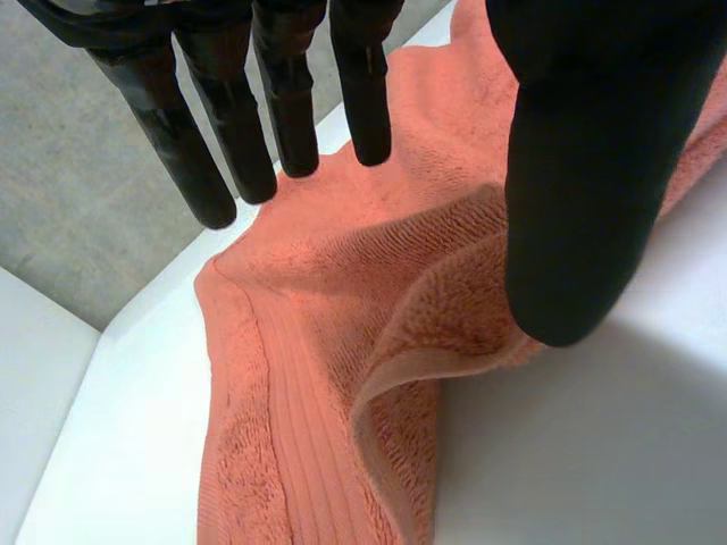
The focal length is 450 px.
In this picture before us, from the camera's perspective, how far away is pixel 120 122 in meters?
0.596

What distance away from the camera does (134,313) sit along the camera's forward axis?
0.609 meters

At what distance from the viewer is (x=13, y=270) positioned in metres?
0.615

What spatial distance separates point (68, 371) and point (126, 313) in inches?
4.20

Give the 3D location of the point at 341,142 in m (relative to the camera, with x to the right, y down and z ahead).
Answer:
(-0.028, -0.163, 0.544)

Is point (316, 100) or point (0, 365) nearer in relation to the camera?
point (0, 365)

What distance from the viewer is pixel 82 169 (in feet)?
1.970

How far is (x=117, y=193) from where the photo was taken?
2.048 ft

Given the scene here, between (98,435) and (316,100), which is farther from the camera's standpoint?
(316,100)

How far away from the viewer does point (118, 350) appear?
0.546 m

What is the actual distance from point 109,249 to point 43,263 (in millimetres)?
87

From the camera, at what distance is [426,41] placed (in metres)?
0.603

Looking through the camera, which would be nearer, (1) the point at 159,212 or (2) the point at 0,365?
(2) the point at 0,365

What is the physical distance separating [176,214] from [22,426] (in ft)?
1.074

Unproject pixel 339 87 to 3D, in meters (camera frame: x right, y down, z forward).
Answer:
(-0.038, -0.284, 0.670)

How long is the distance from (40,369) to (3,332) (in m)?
0.061

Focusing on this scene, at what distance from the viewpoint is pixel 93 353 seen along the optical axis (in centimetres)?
61.4

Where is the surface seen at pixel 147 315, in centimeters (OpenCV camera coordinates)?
(-27.8, 5.0, 56.8)

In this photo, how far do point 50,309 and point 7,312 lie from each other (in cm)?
6.5

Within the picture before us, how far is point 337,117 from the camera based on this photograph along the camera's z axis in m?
0.629

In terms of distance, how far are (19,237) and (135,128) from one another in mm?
218
